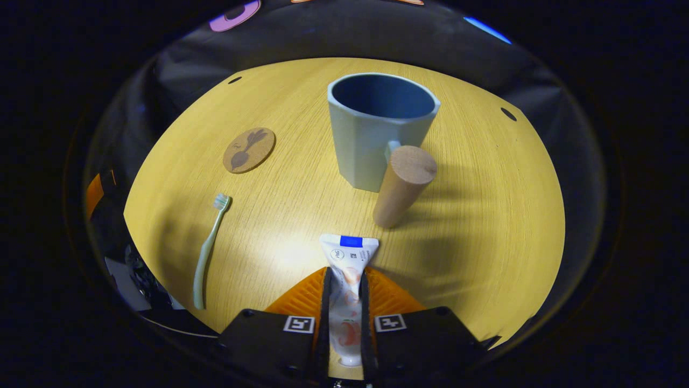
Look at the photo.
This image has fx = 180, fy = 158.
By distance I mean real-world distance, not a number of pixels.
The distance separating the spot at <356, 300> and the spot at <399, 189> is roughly 0.09m.
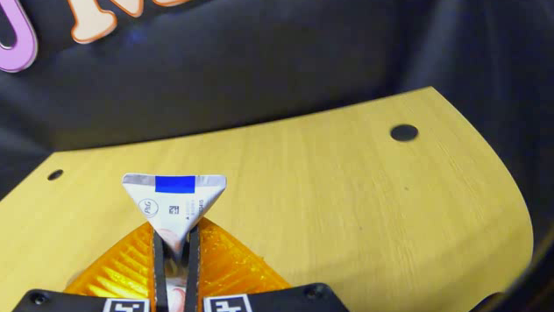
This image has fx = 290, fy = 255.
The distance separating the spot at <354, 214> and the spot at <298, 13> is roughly 0.42m.
